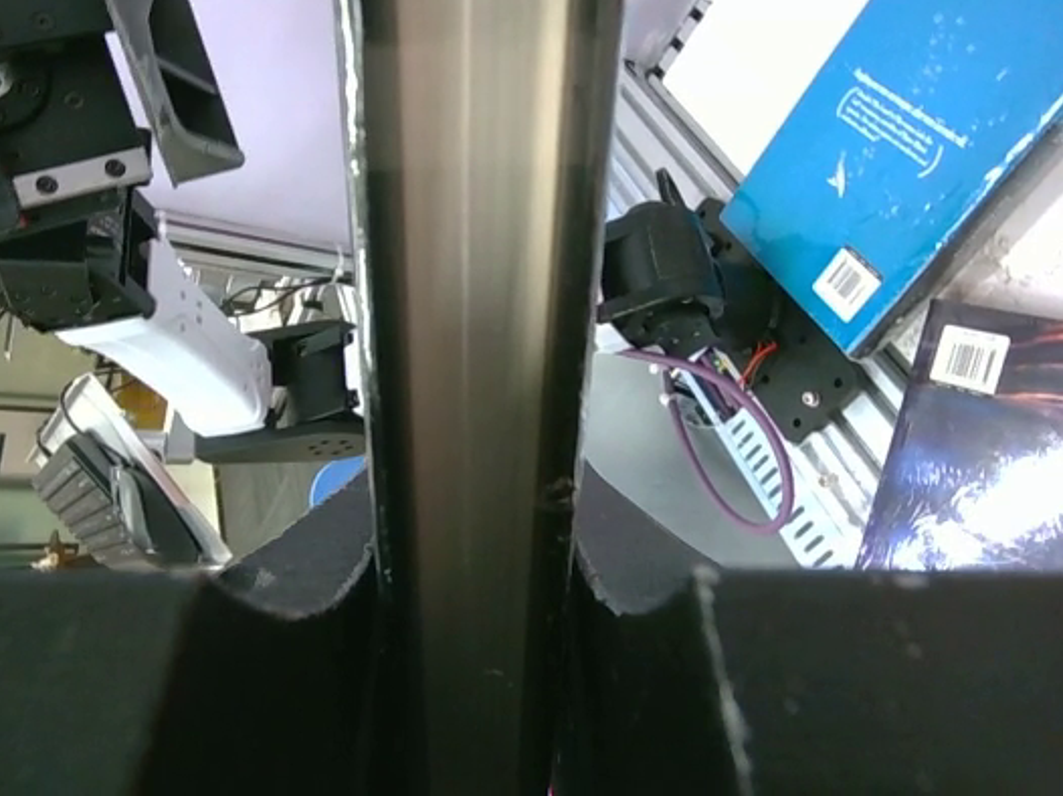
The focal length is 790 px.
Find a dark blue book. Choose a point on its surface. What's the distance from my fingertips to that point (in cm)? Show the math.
Where the fingertips would meet: pixel (479, 423), depth ≈ 14.9 cm
Dark blue book: pixel (908, 148), depth ≈ 45.7 cm
Ahead = object depth - fingertip depth = 45.7 - 14.9 = 30.8 cm
Right of the fingertips ≈ 24.6 cm
Down from the fingertips ≈ -11.7 cm
Straight-line distance = √(ahead² + right² + down²) = √(30.8² + 24.6² + (-11.7)²) = 41.1 cm
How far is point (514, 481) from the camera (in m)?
0.067
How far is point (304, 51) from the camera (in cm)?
66.1
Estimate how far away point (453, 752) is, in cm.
8.2
